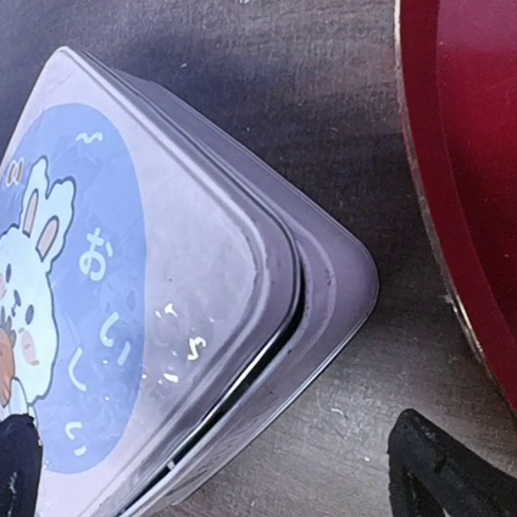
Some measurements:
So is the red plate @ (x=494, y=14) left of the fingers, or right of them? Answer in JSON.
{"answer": "right"}
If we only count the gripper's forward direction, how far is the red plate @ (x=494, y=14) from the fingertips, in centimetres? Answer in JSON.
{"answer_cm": 7.0}
